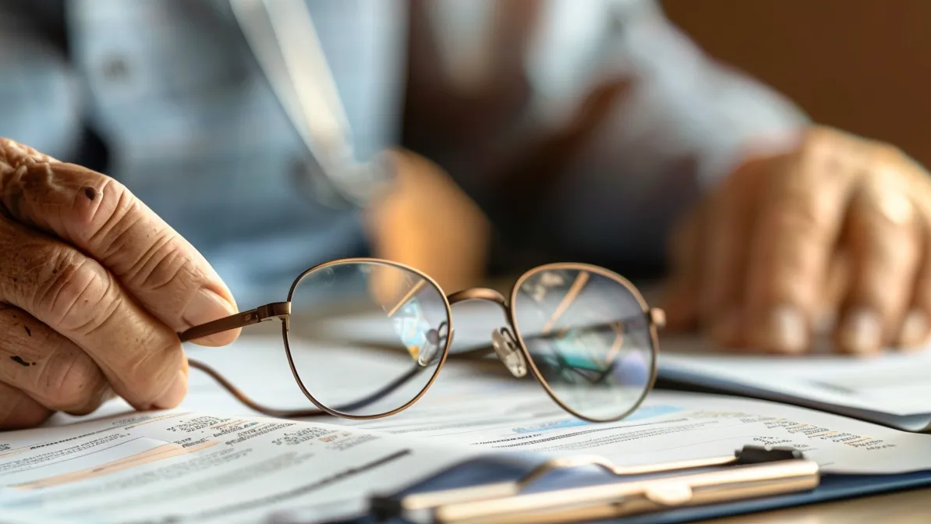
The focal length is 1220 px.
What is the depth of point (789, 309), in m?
0.475
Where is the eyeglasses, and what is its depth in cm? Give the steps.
Pixel: (415, 334)
Edges: (181, 334), (654, 338)
Apparent size = sqrt((654 - 181)**2 + (338 - 334)**2) = 473 px
Real size ~ 14.9 cm
Depth = focal length * real size / apparent size = 1220 * 14.9 / 473 = 38.4 cm
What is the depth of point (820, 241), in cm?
49.3
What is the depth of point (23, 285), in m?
0.307
